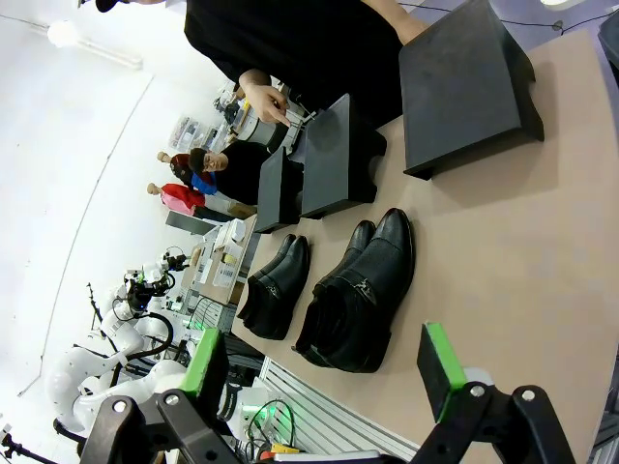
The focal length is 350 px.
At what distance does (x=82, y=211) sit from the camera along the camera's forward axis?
13.455ft

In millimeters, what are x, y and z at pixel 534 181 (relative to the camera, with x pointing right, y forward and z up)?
(277, 368, 72)

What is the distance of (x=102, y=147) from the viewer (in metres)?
4.307

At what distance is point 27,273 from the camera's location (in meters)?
3.535

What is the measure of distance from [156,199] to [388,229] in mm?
4883

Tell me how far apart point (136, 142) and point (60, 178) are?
128.2 centimetres

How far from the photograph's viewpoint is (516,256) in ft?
1.182

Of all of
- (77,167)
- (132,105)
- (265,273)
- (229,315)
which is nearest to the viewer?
(265,273)

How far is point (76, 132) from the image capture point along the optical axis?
13.345 feet

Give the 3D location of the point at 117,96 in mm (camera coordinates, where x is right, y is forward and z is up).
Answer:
(-2928, 4437, 2168)

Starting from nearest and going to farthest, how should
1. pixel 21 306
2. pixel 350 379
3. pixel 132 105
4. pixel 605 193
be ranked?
pixel 605 193 → pixel 350 379 → pixel 21 306 → pixel 132 105

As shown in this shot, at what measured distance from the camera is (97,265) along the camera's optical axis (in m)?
4.198

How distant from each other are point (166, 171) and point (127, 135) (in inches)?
33.18

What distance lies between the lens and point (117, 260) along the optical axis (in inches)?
172.19

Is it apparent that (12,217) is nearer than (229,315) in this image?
No

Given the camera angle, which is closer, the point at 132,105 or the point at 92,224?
the point at 92,224

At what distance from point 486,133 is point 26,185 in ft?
17.121

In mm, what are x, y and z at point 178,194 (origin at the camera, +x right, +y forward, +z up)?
(-1876, 4702, 629)

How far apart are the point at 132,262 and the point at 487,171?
16.134 ft

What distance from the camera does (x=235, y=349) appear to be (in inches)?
86.45

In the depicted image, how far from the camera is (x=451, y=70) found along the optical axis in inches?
17.33

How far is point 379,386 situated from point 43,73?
588.5 cm

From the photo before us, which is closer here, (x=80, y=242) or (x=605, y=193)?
(x=605, y=193)
